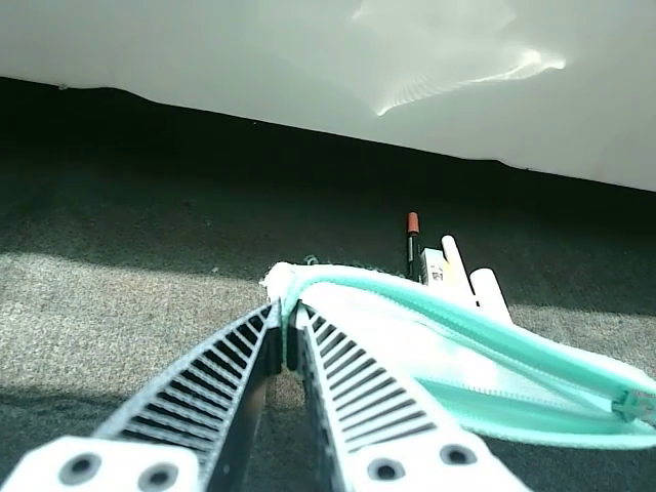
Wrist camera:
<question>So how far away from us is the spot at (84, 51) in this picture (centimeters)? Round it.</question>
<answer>Its depth is about 34 centimeters.</answer>
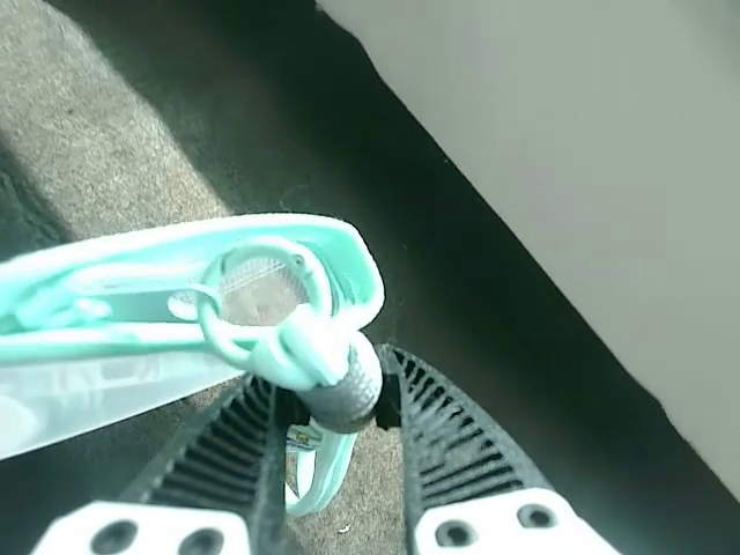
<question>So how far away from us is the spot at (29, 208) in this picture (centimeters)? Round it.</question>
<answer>Its depth is about 30 centimeters.</answer>
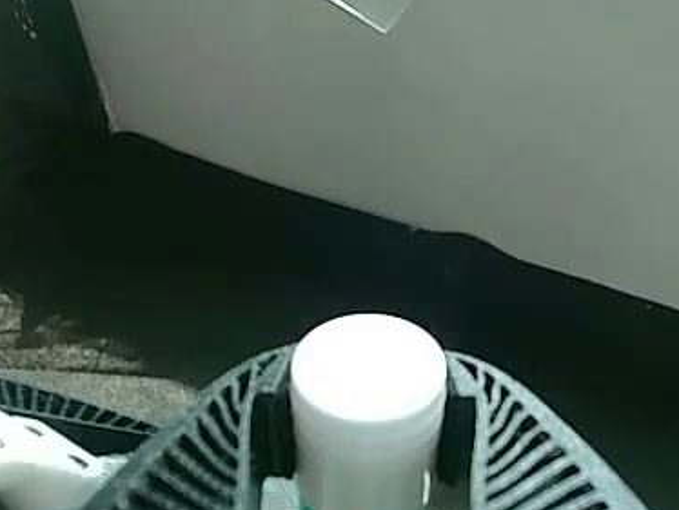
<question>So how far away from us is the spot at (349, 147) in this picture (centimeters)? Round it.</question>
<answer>Its depth is about 52 centimeters.</answer>
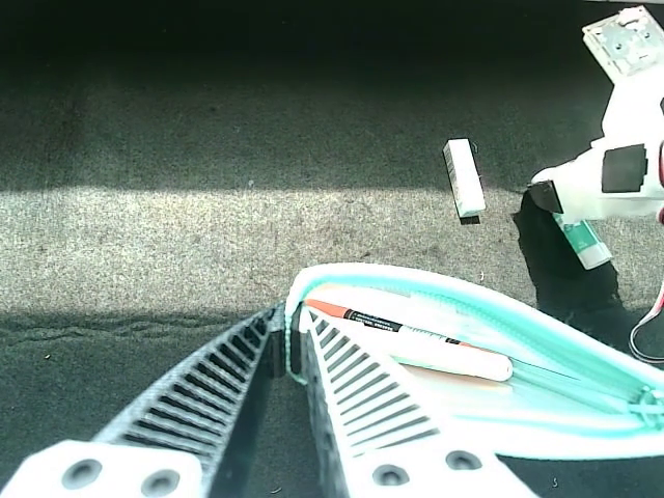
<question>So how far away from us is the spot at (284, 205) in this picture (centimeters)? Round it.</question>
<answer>Its depth is about 34 centimeters.</answer>
